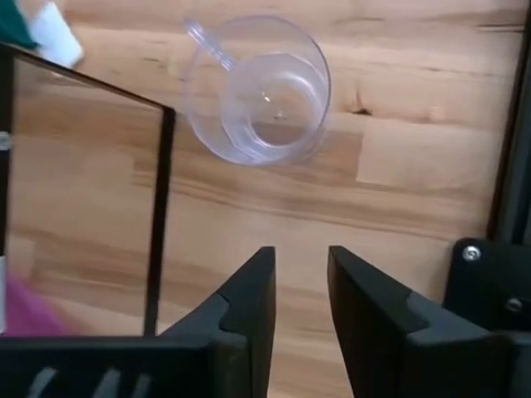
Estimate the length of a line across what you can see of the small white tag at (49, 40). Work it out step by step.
True span ≈ 3.0 cm
Endpoints: (37, 48), (69, 29)
Span in the image = √((69 − 37)² + (48 − 29)²) = 37 px
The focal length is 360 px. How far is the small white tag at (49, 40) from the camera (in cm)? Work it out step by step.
Depth = focal length × true span / span in the image = 360 × 3.0 / 37 = 29.2 cm
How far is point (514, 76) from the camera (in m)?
0.23
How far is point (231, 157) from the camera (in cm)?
26.6
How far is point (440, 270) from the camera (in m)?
0.24
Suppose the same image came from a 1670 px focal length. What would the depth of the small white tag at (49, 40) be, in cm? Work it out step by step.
Depth = focal length × true span / span in the image = 1670 × 3.0 / 37 = 135.4 cm
